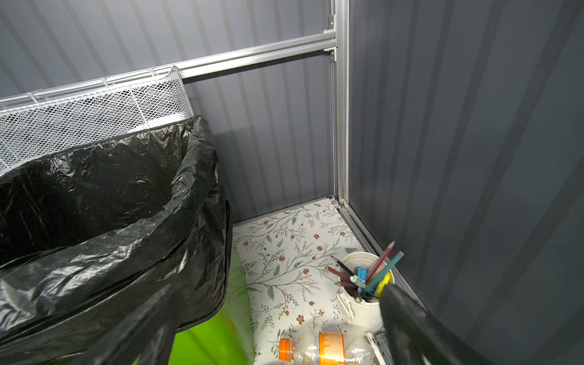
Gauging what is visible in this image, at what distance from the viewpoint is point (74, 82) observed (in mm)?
445

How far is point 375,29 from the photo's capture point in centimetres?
38.6

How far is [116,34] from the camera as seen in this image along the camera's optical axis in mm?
420

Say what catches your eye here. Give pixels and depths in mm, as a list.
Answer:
- bin [205, 344]: 272 mm

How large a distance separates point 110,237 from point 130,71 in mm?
463

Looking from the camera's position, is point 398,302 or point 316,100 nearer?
point 398,302

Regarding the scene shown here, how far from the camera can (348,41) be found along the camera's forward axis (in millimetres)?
486

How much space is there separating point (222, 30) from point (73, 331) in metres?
0.52

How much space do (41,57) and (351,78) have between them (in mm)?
672

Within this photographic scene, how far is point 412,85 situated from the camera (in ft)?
1.09

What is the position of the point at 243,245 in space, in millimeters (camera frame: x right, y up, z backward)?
(-116, -191, -617)

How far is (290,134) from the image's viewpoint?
1.997ft

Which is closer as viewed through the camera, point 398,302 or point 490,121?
point 398,302

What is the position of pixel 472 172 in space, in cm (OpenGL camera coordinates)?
(25.4, 0.7, -27.0)

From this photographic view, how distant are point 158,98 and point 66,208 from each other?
25.7 cm

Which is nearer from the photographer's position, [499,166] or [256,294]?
[499,166]

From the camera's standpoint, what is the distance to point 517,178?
0.733 feet

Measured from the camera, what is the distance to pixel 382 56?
1.261ft
